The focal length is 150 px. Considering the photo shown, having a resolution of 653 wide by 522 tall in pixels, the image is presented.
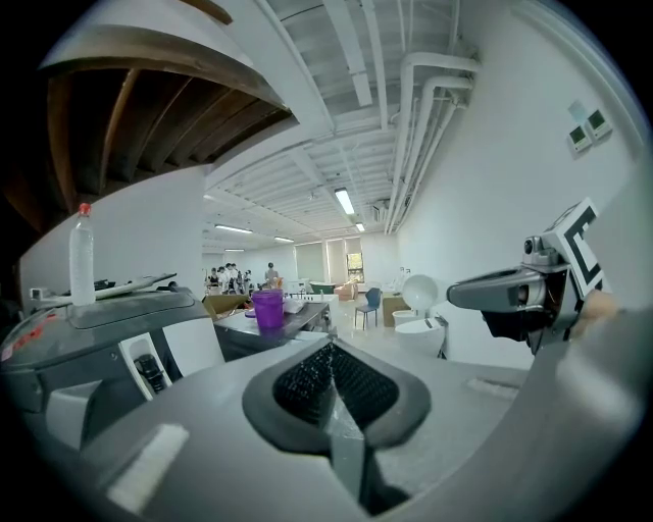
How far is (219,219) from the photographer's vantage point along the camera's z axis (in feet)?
11.589

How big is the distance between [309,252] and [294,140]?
4053 millimetres

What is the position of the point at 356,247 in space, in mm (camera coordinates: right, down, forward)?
(951, -535, 5083)

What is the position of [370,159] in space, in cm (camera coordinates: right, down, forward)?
(61.4, -149.5, 193.6)

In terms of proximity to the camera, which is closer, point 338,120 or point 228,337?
point 228,337

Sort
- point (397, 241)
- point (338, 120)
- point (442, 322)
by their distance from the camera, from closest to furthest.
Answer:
point (338, 120) < point (442, 322) < point (397, 241)

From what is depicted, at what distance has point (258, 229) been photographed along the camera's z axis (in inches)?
177.23

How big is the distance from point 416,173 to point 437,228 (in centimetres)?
84.5

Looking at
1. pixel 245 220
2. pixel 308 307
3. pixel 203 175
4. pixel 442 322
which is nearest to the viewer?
pixel 308 307

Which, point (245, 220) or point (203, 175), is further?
point (245, 220)

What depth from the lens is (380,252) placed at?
495.6 centimetres

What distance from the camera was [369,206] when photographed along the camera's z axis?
370.3cm

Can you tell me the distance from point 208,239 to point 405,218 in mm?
5886

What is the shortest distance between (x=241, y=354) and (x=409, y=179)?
2.550m

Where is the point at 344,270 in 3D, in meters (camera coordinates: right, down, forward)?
(0.542, 0.251, 5.114)

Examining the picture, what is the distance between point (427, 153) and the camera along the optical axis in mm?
1311

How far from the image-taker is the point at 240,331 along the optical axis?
0.611 meters

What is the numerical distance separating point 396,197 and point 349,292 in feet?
10.843

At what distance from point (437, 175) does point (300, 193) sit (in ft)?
7.610

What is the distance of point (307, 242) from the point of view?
5.249 m

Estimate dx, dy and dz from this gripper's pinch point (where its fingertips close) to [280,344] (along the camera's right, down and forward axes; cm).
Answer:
(-19.5, 26.3, 43.9)

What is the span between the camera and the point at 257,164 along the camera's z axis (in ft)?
4.998

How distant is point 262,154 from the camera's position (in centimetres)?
137.9

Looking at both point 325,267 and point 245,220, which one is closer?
point 245,220

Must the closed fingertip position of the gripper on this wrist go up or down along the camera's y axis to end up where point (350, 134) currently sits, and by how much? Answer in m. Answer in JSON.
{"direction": "up", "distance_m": 1.223}

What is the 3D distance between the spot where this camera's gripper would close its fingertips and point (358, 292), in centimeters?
519.1

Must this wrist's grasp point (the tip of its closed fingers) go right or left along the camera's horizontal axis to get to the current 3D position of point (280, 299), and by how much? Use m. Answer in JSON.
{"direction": "left", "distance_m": 0.239}
